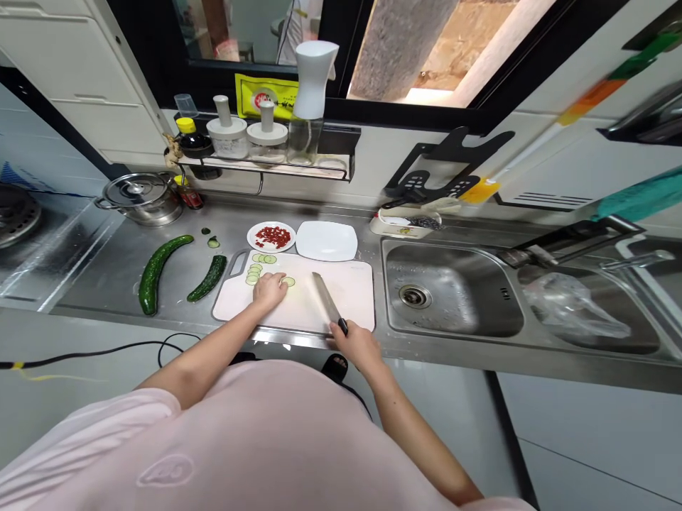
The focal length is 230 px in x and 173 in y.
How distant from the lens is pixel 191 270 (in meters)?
0.545

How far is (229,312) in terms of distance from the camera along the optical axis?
498 millimetres

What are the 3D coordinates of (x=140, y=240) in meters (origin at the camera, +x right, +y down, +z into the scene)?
(-0.605, -0.061, 0.557)

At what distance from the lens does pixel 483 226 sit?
864 millimetres

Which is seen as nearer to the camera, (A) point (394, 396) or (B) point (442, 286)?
(A) point (394, 396)

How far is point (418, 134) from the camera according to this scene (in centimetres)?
51.7

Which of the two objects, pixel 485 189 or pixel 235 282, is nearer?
pixel 235 282

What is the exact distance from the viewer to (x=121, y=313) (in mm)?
450

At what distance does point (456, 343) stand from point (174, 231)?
0.905 metres

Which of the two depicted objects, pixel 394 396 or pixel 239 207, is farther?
pixel 239 207

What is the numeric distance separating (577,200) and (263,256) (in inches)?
31.42

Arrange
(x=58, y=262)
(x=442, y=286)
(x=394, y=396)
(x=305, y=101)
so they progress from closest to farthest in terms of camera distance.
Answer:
(x=305, y=101), (x=394, y=396), (x=58, y=262), (x=442, y=286)

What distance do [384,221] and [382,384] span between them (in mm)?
509

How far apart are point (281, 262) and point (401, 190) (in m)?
0.395

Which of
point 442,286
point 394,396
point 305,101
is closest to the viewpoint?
point 305,101

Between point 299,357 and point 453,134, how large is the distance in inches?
55.15

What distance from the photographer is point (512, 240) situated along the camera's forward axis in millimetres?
873

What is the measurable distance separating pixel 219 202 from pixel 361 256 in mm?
535

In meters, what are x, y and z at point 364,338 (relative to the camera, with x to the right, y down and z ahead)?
(0.038, 0.205, 0.454)

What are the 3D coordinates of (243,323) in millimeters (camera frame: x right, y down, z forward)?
(-183, 172, 400)

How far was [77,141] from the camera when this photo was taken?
38.9 centimetres

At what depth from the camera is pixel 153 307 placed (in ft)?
1.474

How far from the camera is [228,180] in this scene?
617 mm
